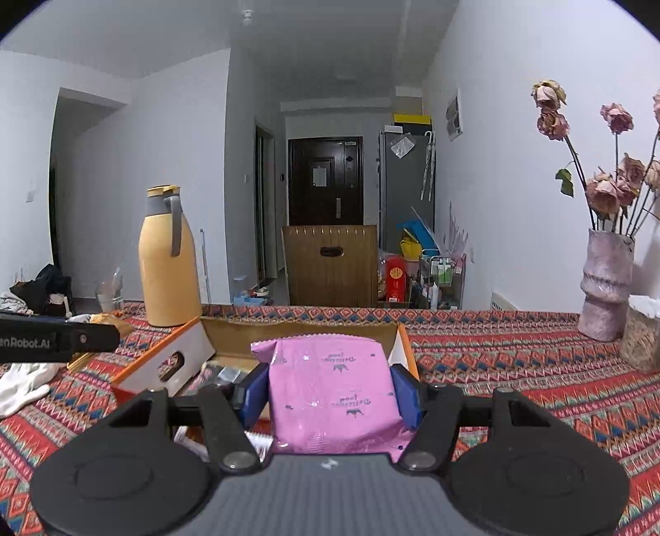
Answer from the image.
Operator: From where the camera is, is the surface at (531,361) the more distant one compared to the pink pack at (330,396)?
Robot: yep
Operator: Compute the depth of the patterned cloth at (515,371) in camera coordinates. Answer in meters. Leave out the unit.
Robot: 0.42
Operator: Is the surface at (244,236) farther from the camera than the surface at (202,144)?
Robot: yep
